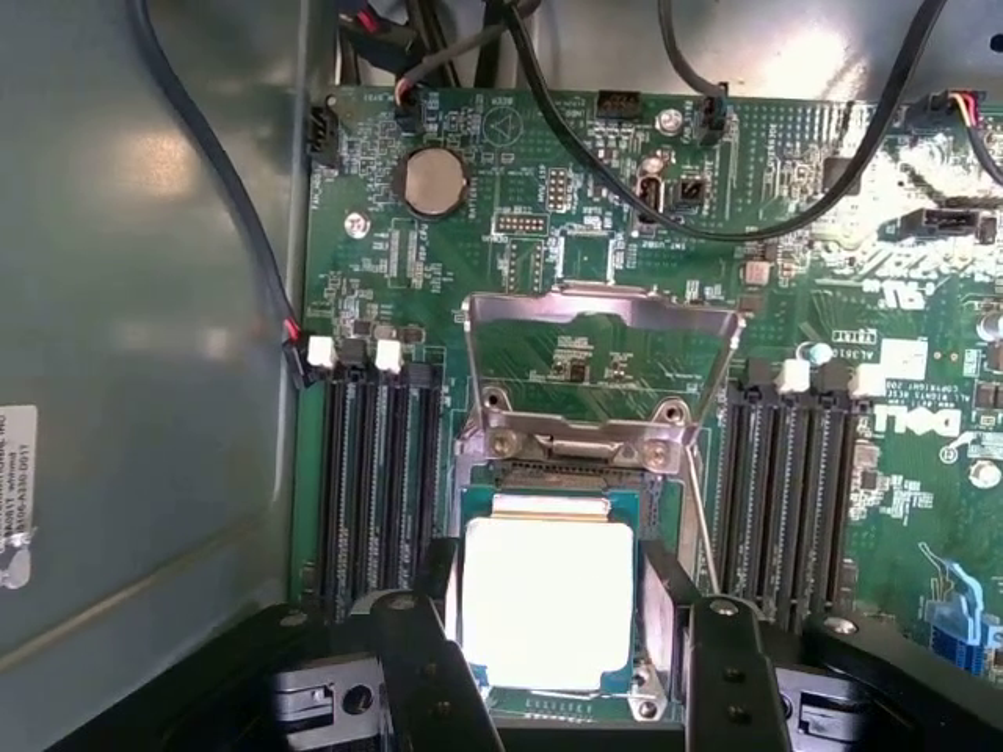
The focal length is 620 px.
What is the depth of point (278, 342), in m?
0.19
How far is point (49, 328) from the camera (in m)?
0.10
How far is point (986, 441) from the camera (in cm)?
18.2
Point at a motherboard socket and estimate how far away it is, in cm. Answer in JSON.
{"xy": [654, 611], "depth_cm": 12.9}
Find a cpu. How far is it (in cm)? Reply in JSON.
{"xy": [550, 603], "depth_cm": 14.0}
